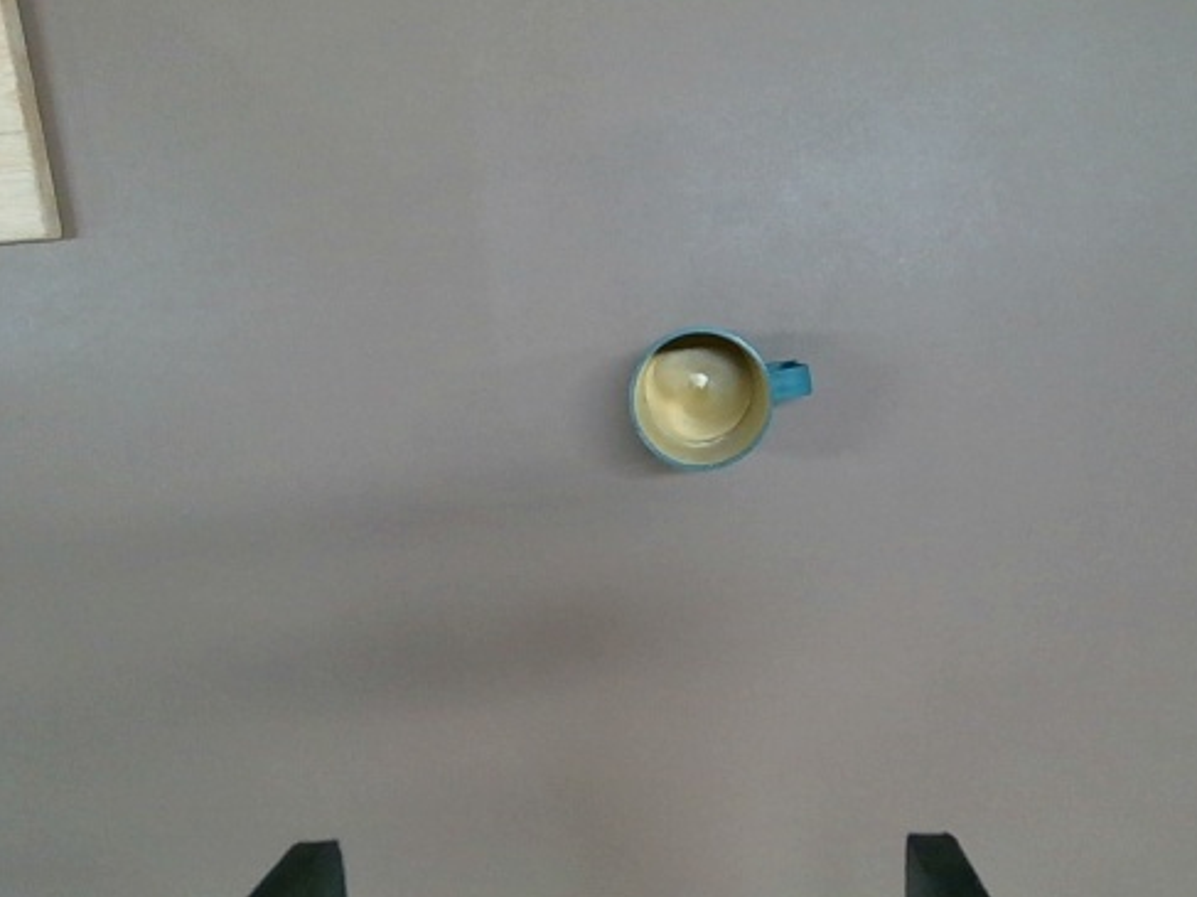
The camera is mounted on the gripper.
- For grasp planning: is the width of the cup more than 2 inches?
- yep
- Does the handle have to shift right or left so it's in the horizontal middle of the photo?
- left
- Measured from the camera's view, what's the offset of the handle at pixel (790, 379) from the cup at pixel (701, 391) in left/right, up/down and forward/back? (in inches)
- right by 2.2 inches, up by 0.2 inches and back by 0.9 inches
